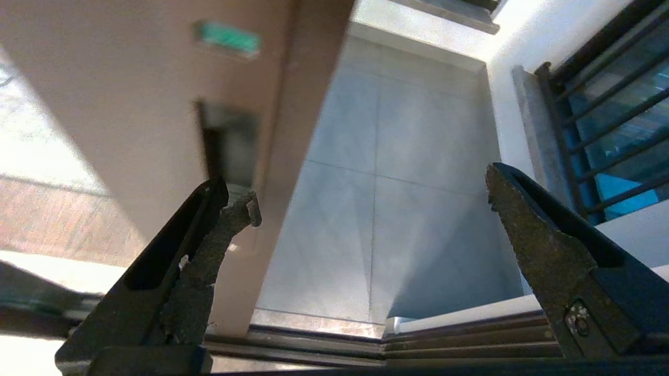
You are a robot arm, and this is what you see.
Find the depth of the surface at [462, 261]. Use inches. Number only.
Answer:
61.1
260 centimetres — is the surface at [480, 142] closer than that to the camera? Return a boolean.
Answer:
True
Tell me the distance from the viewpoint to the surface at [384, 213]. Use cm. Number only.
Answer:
153.5
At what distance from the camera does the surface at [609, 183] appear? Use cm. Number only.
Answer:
144.0
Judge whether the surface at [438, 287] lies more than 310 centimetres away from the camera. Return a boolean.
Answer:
False
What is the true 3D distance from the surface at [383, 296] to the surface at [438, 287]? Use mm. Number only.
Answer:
274
